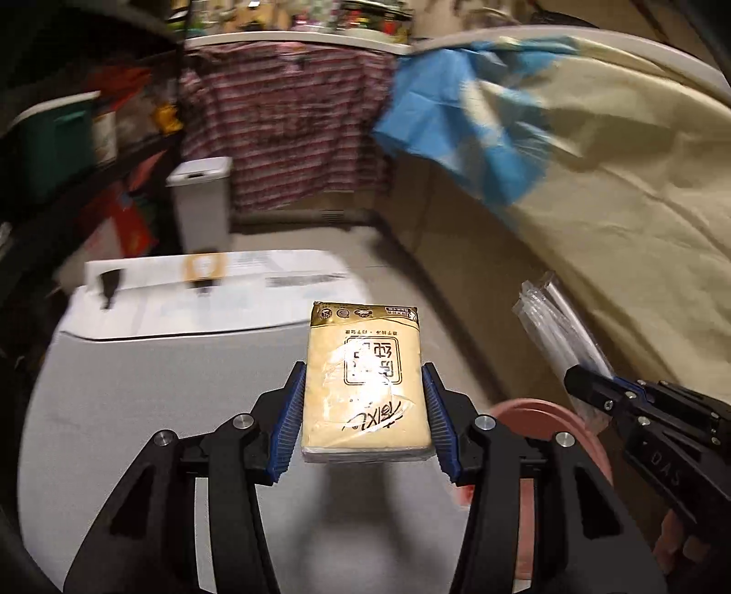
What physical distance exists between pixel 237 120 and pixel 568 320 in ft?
3.492

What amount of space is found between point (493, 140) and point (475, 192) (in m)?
0.123

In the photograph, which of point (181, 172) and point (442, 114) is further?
point (181, 172)

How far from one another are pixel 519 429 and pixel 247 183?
108.4 centimetres

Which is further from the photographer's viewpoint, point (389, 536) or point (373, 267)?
point (373, 267)

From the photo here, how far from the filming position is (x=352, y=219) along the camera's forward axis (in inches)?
48.66

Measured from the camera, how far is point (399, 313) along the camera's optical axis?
128 millimetres

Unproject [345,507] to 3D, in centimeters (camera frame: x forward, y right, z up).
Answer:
(17.2, -1.6, -16.2)

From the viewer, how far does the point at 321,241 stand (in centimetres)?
110.3

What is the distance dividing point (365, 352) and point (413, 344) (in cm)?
2.1

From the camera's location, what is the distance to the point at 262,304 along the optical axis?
0.329 m

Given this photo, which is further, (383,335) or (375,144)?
(375,144)

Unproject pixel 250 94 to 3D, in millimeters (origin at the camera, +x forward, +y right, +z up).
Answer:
(725, -401, 702)

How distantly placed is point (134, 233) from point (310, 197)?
27.58 inches

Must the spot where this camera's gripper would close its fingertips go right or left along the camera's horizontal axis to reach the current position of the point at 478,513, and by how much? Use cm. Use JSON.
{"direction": "right", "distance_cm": 2.4}

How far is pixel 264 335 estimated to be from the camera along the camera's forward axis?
0.298 metres

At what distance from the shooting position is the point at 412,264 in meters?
1.070

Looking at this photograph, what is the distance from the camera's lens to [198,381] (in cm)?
23.5

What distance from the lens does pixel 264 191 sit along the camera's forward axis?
3.175 feet

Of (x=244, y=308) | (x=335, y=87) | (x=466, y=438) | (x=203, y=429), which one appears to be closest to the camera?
(x=466, y=438)

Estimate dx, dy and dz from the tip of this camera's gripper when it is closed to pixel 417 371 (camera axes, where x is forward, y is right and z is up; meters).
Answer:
(-0.021, 0.021, 0.005)

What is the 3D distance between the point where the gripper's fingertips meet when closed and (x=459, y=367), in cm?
65.4

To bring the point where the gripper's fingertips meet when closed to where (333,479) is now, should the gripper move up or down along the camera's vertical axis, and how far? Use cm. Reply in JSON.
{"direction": "down", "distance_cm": 11.1}

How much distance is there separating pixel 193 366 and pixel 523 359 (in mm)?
566

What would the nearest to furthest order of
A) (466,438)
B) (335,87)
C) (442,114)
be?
(466,438)
(442,114)
(335,87)

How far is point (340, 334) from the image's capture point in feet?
0.388

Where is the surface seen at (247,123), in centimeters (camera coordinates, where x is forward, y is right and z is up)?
(79.1, -41.7, 61.5)
